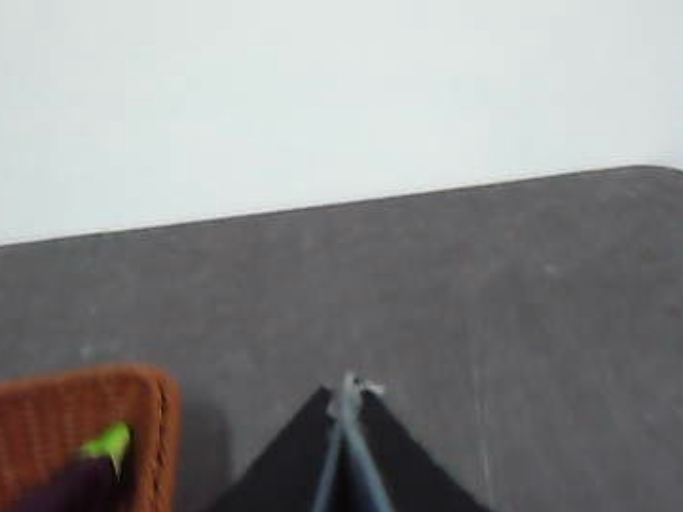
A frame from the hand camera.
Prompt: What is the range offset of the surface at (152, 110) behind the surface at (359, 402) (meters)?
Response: Around 0.594 m

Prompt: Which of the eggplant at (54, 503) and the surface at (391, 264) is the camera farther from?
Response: The surface at (391, 264)

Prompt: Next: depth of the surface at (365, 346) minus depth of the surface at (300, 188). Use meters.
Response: Around -0.179 m

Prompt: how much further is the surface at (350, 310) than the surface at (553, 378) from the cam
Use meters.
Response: Around 0.087 m

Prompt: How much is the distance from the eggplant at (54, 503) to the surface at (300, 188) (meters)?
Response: Around 0.407 m

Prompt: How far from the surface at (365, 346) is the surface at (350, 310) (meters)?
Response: Around 0.049 m

